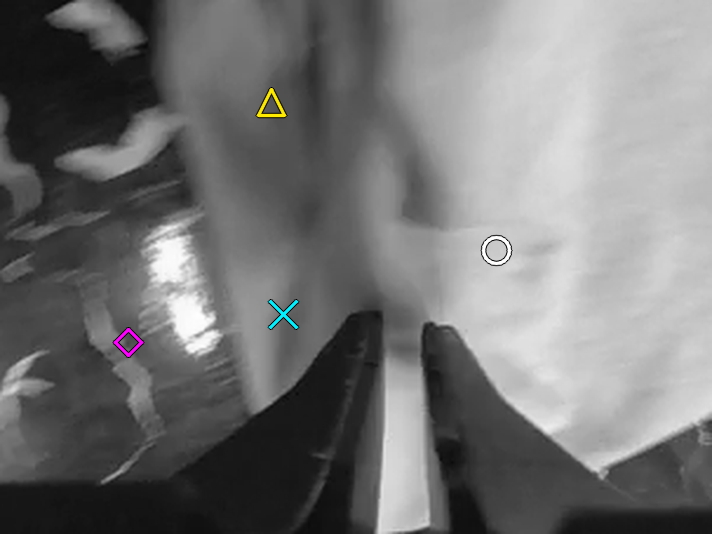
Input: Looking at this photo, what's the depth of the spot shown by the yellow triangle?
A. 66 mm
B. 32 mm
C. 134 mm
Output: C
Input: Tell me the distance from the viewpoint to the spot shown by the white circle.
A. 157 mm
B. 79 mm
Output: A
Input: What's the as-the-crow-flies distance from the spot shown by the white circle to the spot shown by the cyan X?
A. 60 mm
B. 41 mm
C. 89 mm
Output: B
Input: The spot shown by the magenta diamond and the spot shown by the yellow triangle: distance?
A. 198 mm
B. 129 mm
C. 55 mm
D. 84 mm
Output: C
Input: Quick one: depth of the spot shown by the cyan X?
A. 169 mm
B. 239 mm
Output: A
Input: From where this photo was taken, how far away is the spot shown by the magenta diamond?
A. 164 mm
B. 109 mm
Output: A
